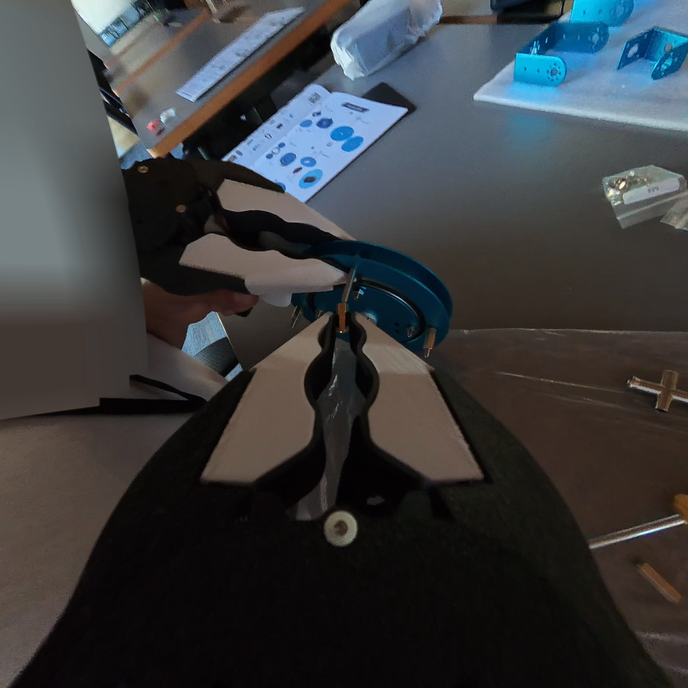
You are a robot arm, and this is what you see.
How far does the camera sit from the blue double-disc turntable assembly at column 391, row 283? Around 167 millimetres
How far does the camera sit from the surface at column 75, row 453? Around 160 millimetres
How far does the camera sit from the printed parts sheet at column 316, row 141? Around 471 millimetres
How far does the camera sit from the surface at column 286, row 344? Around 108 millimetres
